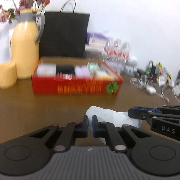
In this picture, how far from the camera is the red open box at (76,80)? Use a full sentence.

The red open box at (76,80) sits 32.0 centimeters from the camera.

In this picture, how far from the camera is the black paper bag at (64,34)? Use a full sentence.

The black paper bag at (64,34) sits 47.2 centimeters from the camera.

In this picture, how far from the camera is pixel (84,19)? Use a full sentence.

Pixel (84,19) sits 43.7 centimeters from the camera.

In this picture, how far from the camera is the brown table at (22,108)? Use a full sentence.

The brown table at (22,108) sits 25.0 centimeters from the camera.

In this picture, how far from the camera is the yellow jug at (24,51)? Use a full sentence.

The yellow jug at (24,51) sits 33.8 centimeters from the camera.

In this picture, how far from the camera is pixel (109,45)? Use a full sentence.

Pixel (109,45) sits 61.1 centimeters from the camera.

